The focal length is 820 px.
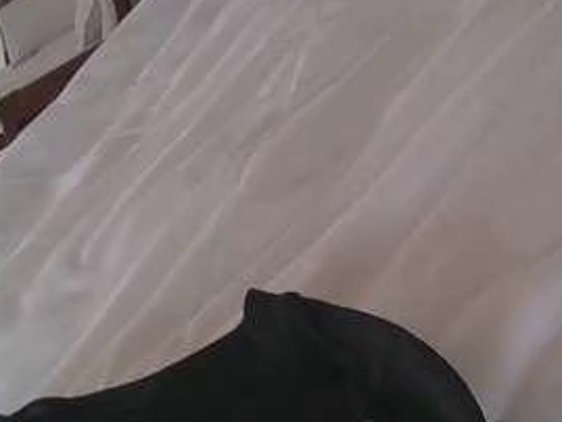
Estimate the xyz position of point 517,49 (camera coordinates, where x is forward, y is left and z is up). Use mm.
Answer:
(504, -148, 101)

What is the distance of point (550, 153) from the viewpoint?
39.9 centimetres

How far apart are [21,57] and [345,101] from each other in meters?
3.449

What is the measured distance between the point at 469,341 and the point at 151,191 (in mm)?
392

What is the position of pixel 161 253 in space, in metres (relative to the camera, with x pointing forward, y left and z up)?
(0.565, 0.078, -0.030)

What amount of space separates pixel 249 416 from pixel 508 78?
256 millimetres

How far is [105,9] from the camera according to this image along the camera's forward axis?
2.966 m

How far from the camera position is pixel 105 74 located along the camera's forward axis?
1141 millimetres

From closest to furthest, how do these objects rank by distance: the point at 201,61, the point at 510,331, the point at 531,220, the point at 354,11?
the point at 510,331
the point at 531,220
the point at 354,11
the point at 201,61

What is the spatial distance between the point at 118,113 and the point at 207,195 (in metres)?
0.410

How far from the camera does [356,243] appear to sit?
438 mm

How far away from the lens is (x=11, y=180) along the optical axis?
945 millimetres

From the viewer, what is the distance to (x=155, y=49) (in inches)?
44.12

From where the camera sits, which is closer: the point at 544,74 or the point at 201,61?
the point at 544,74

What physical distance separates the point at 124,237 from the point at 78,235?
7.3 centimetres

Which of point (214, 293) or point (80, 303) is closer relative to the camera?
point (214, 293)

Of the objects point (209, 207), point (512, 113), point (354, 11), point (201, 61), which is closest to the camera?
point (512, 113)

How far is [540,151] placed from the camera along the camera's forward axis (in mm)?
406

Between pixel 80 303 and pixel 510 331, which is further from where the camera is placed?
pixel 80 303

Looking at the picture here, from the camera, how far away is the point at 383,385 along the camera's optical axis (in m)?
0.303

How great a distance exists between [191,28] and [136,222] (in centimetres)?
52.1

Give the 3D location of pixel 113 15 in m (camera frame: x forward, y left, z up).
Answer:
(2.897, 0.548, 0.651)

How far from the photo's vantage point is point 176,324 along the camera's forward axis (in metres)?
0.481
